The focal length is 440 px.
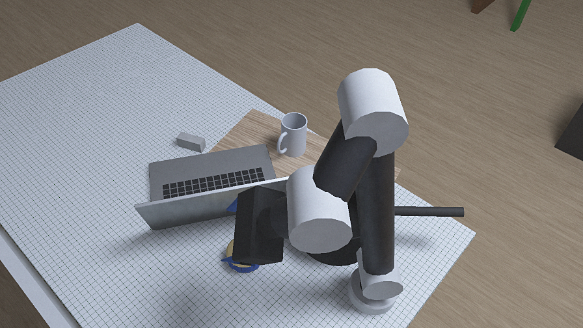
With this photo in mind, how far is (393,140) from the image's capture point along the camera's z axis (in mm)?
562

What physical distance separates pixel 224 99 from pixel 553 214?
1496 mm

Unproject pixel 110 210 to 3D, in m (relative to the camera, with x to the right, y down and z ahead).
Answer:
(-0.454, 0.117, 1.106)

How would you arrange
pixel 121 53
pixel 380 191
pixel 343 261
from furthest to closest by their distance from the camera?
1. pixel 121 53
2. pixel 343 261
3. pixel 380 191

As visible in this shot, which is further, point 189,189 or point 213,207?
point 189,189

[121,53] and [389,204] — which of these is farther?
[121,53]

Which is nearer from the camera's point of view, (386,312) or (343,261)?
(386,312)

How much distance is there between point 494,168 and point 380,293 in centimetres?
144.9

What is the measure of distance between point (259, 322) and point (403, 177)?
1.276 m

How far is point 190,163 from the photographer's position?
1.202 m

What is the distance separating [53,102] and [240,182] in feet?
2.287

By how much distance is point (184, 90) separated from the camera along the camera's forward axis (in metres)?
1.440

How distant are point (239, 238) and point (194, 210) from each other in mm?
332

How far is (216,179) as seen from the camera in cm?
116.4

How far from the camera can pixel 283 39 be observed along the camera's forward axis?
9.183ft

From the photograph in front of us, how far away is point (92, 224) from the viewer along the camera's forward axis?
1077 mm

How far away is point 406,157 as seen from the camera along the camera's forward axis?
2.115 metres

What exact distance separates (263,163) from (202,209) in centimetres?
27.1

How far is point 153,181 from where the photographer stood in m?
1.156

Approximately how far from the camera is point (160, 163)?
120.0cm

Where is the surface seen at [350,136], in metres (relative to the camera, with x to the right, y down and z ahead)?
(0.074, -0.034, 0.553)

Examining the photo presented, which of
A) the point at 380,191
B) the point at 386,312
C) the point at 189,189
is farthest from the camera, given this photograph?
the point at 189,189

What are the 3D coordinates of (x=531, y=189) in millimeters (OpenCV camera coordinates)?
(1091, 114, 1996)
